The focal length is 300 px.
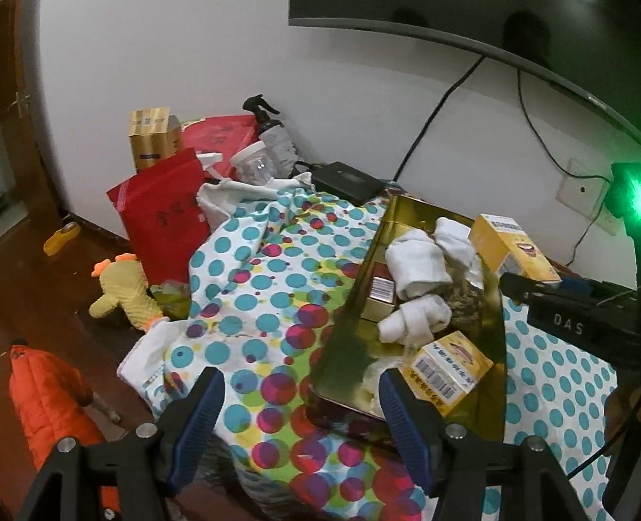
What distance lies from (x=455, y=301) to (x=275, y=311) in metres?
0.186

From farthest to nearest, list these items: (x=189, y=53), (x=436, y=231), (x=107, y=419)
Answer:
(x=107, y=419)
(x=189, y=53)
(x=436, y=231)

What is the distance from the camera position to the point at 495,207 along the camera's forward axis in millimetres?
480

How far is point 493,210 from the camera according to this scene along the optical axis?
1.591 feet

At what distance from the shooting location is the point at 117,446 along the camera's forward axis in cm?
5.9

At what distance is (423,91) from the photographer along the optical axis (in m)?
0.430

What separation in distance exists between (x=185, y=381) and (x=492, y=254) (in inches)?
11.79

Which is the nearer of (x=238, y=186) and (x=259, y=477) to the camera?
(x=259, y=477)

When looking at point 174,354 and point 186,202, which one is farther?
point 186,202

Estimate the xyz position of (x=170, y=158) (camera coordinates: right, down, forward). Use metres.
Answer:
(-0.213, -0.155, 0.371)

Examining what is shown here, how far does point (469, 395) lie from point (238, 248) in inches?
12.83

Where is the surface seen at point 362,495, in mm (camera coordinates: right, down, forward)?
(35, 172, 165)

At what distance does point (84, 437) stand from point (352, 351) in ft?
1.523

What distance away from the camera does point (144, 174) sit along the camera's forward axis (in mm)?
327

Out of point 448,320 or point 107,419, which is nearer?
point 448,320

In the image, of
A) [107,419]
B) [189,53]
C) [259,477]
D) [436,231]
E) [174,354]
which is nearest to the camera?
[259,477]

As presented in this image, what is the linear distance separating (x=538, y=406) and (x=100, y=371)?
1.192 m

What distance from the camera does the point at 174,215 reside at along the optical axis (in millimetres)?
380

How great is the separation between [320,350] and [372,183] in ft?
1.174

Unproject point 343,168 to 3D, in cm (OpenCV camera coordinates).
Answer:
(4.5, -17.8, 54.7)

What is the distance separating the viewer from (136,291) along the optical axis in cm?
41.9

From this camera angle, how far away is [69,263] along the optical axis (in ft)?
3.905

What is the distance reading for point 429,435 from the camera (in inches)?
2.77
